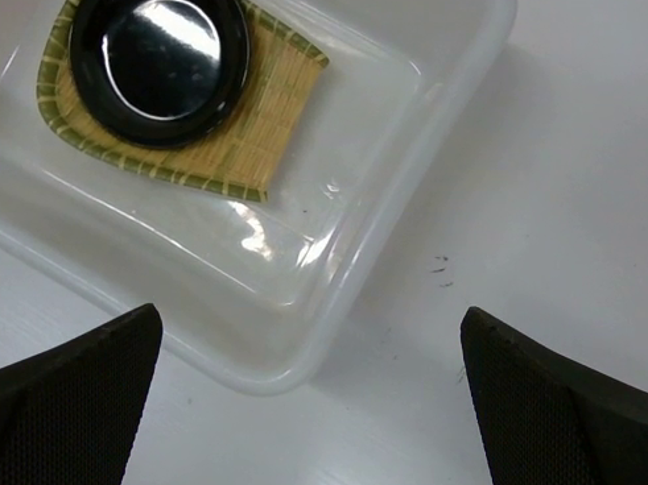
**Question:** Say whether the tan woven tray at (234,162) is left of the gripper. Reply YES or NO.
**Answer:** YES

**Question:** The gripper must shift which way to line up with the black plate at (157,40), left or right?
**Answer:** Left

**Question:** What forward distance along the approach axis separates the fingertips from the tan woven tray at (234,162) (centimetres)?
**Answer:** 23.3 cm

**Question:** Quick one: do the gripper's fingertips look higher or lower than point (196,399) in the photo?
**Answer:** Higher

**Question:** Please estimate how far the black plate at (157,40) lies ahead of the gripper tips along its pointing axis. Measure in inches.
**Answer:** 12.0 in

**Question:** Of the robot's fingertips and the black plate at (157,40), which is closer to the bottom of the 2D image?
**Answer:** The robot's fingertips

